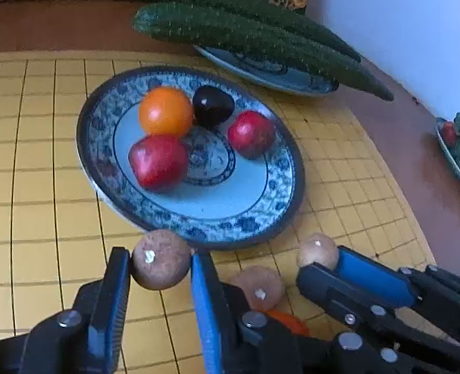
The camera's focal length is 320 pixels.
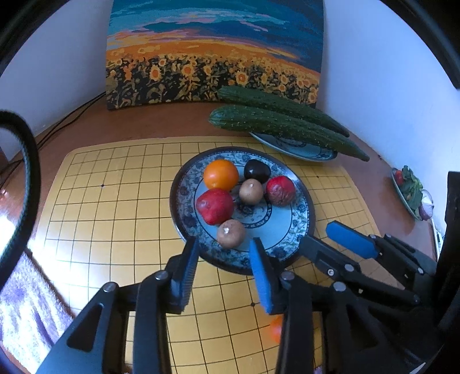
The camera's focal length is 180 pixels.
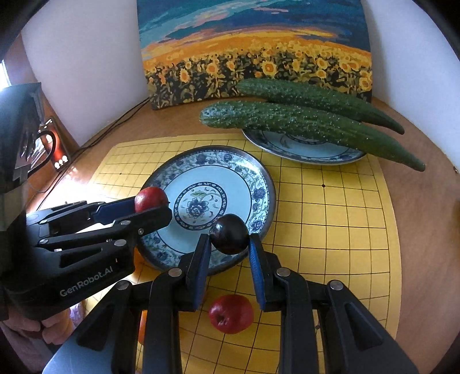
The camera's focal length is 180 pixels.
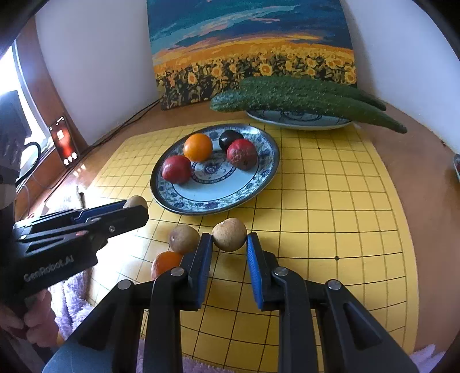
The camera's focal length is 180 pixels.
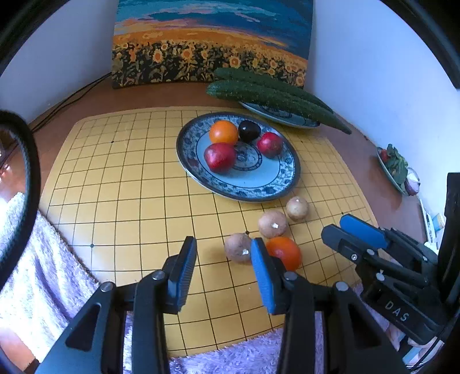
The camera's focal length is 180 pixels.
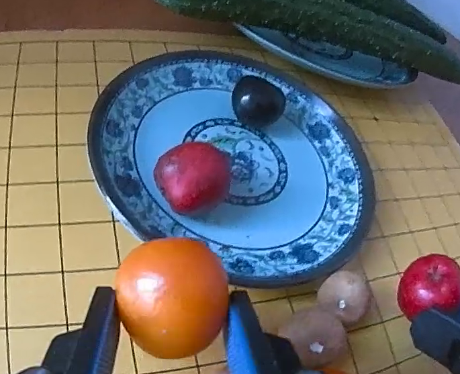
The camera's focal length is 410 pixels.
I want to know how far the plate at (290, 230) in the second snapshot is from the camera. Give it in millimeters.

The distance from the camera to the plate at (290, 230) in the second snapshot is 168 millimeters.

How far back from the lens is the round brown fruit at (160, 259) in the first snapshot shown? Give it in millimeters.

The round brown fruit at (160, 259) in the first snapshot shown lies at roughly 112 millimeters from the camera.

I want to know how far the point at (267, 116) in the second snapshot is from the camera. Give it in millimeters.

The distance from the camera to the point at (267, 116) in the second snapshot comes out to 203 millimeters.

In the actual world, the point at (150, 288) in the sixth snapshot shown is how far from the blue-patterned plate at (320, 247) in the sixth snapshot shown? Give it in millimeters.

Measured point to point, the point at (150, 288) in the sixth snapshot shown and the blue-patterned plate at (320, 247) in the sixth snapshot shown are 106 millimeters apart.

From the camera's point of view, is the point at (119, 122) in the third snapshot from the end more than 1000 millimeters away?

Nope.

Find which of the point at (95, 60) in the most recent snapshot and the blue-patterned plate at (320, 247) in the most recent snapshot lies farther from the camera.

Between the point at (95, 60) in the most recent snapshot and the blue-patterned plate at (320, 247) in the most recent snapshot, the one lying at greater depth is the point at (95, 60) in the most recent snapshot.

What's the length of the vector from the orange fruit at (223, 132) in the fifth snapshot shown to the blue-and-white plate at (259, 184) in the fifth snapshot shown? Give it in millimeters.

The 3D distance between the orange fruit at (223, 132) in the fifth snapshot shown and the blue-and-white plate at (259, 184) in the fifth snapshot shown comes to 68 millimeters.

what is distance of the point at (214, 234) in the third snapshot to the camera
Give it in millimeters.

In camera coordinates, the point at (214, 234) in the third snapshot has a depth of 115 millimeters.

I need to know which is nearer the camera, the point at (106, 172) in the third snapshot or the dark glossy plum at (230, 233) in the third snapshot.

In the comparison between the point at (106, 172) in the third snapshot and the dark glossy plum at (230, 233) in the third snapshot, the closer to the camera is the dark glossy plum at (230, 233) in the third snapshot.

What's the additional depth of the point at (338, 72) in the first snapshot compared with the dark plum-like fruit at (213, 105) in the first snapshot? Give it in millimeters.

Depth-wise, the point at (338, 72) in the first snapshot exceeds the dark plum-like fruit at (213, 105) in the first snapshot by 76 millimeters.

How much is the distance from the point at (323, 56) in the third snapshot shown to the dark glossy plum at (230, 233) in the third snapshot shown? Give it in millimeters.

distance from the point at (323, 56) in the third snapshot shown to the dark glossy plum at (230, 233) in the third snapshot shown is roughly 348 millimeters

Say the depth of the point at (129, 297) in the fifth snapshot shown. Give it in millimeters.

Looking through the camera, the point at (129, 297) in the fifth snapshot shown is about 67 millimeters away.

